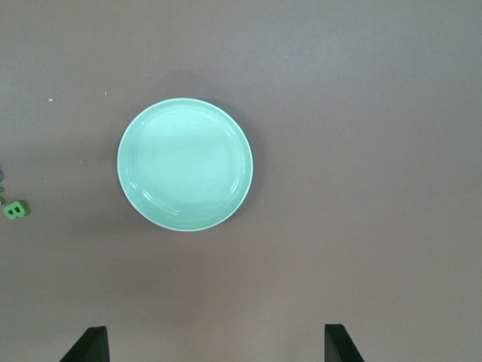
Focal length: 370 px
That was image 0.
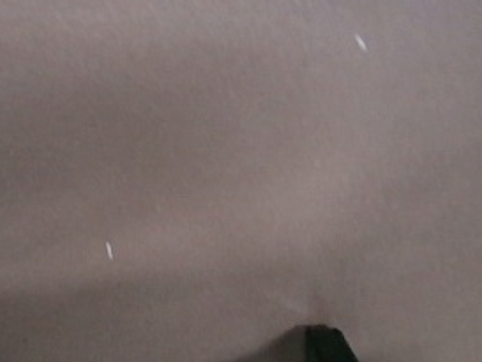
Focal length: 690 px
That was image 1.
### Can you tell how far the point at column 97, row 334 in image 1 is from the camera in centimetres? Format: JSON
{"estimate_cm": 14.6}

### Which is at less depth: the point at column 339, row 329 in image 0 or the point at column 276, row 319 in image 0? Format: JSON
{"estimate": "point at column 339, row 329 in image 0"}

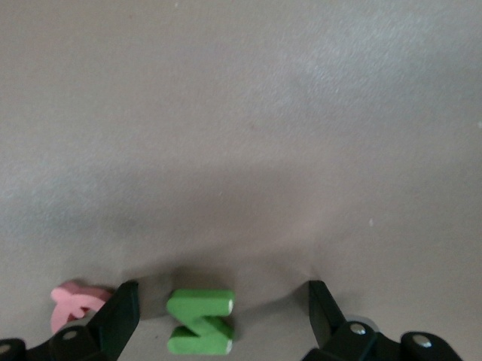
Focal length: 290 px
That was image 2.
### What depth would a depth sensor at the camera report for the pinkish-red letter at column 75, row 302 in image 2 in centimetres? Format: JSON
{"estimate_cm": 13.9}

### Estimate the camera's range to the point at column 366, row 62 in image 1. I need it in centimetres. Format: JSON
{"estimate_cm": 13.9}

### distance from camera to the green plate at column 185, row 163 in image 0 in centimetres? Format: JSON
{"estimate_cm": 55.7}

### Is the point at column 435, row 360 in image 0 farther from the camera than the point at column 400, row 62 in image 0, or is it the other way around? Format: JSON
{"estimate": "point at column 435, row 360 in image 0"}

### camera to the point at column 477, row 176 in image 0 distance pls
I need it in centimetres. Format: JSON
{"estimate_cm": 56.9}

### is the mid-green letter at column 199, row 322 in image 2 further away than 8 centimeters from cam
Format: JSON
{"estimate": true}

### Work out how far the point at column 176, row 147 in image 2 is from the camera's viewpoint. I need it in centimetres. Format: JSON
{"estimate_cm": 13.5}

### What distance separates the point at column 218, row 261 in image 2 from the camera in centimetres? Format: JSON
{"estimate_cm": 14.2}

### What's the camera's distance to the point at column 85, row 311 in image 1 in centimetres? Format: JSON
{"estimate_cm": 14.5}

